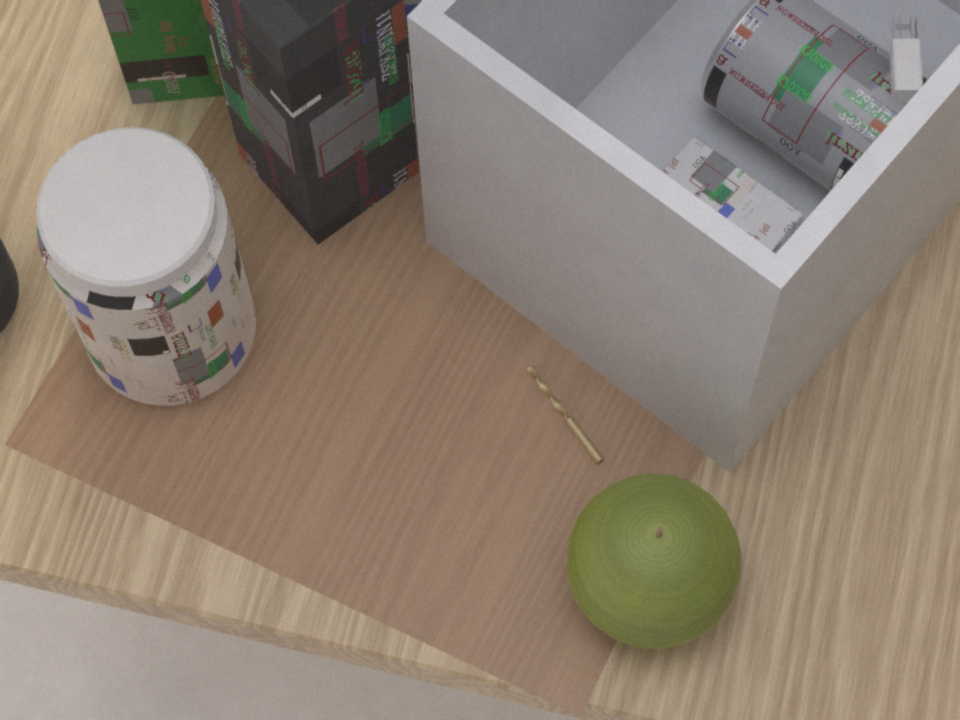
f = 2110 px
width of the jar, in m? Tell me briefly.
Answer: To grasp the jar, the gripper must open about 0.085 metres.
Distance between the can near (802, 85) and the jar near (147, 265) please
Use m. Tell me briefly.
Answer: Taking depth into account, the can near (802, 85) and the jar near (147, 265) are 0.343 metres apart.
Depth of the drill bit from the viewer, in m? Tell me briefly.
Answer: The range from the camera to the drill bit is 1.062 metres.
How far would I have to move to get from the plug near (905, 58) to the drill bit near (568, 419) in a straight line, in m? Tell me briefly.
Answer: As the crow flies, the plug near (905, 58) to the drill bit near (568, 419) is 0.244 metres.
